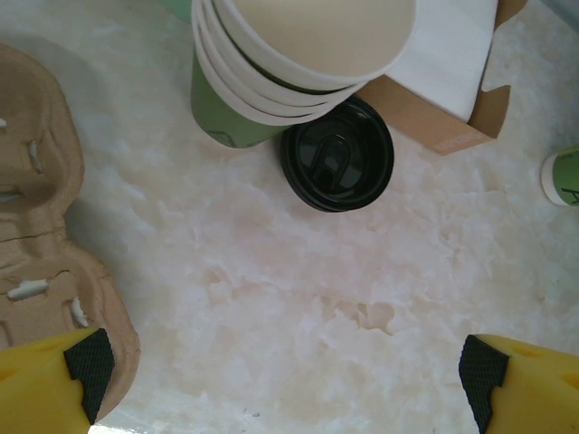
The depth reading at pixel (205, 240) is 26 cm.
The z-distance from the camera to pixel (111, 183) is 24 cm.
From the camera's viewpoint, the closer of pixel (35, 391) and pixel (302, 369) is pixel (35, 391).
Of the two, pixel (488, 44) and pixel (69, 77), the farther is pixel (488, 44).
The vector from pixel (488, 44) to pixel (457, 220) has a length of 18 cm.
